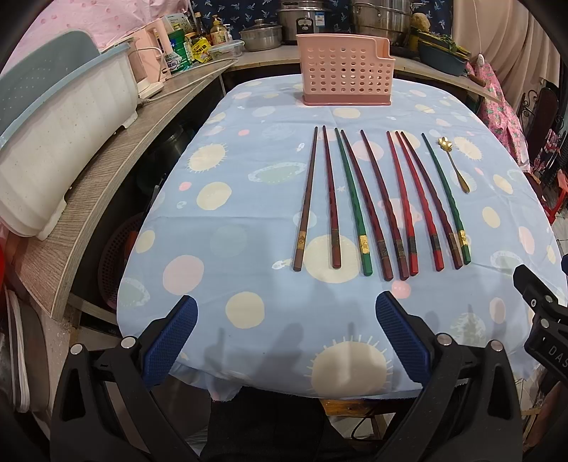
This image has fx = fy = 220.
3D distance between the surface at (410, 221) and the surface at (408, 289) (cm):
7.4
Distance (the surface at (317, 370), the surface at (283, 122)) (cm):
36.0
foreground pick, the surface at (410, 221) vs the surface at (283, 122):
surface at (410, 221)
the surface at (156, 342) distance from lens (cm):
6.5
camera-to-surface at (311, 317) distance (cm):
17.1
